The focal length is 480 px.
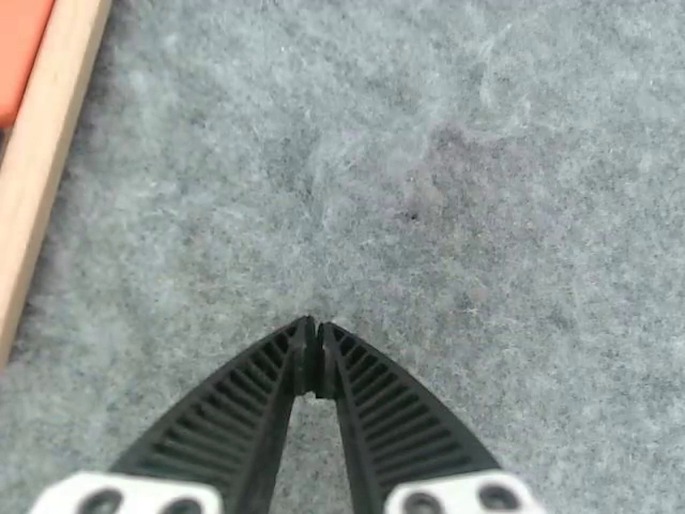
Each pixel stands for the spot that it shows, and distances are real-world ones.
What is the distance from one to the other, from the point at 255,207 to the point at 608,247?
12.5 centimetres

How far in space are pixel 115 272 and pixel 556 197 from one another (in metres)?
0.143

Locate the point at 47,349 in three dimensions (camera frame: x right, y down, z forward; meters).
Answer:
(-0.078, 0.023, 0.123)

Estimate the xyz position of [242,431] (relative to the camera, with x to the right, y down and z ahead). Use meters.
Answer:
(-0.020, 0.032, 0.089)

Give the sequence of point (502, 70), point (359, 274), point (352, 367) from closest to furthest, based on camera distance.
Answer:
point (352, 367)
point (359, 274)
point (502, 70)

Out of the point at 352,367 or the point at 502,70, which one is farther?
the point at 502,70

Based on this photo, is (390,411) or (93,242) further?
(93,242)

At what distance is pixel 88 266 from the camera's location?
128mm

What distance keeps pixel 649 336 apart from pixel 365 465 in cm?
14.0

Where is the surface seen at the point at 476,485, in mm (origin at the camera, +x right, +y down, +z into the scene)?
(19, 35, 74)

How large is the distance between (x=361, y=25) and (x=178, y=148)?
0.235ft

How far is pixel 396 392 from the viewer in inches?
3.96

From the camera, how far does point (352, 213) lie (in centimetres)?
14.9

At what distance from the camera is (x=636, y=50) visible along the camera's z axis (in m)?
0.186

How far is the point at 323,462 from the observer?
0.139 metres

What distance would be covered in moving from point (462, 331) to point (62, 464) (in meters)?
0.117

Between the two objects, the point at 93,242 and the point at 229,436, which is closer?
the point at 229,436

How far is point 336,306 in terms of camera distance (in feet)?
0.476

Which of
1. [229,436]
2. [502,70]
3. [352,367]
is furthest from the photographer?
[502,70]

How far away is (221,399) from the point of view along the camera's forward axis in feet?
0.316

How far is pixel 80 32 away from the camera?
0.406ft

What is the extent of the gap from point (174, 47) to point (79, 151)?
4.0 cm

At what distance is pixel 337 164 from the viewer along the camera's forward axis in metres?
0.150
